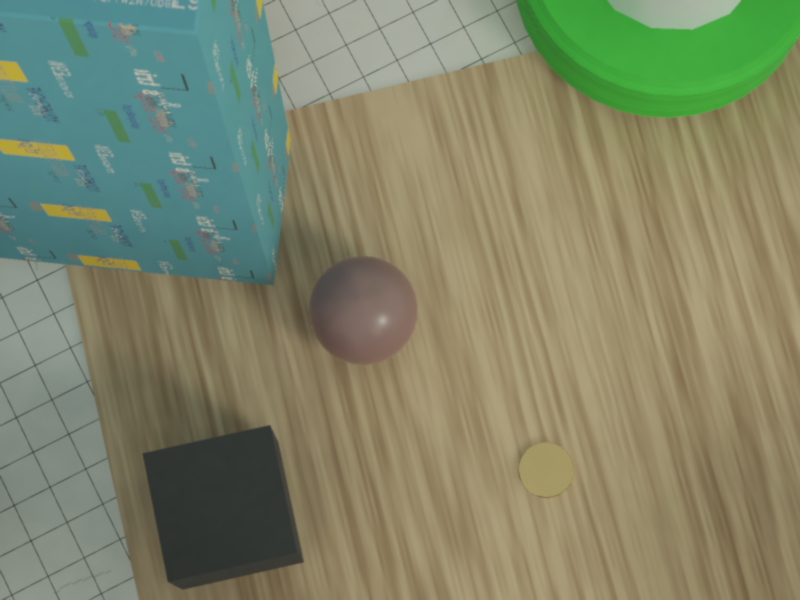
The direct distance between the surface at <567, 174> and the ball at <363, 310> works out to 0.105 m.
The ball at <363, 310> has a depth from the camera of 0.677 m.
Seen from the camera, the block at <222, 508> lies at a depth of 0.657 m.
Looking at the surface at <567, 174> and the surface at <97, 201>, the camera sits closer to the surface at <97, 201>.
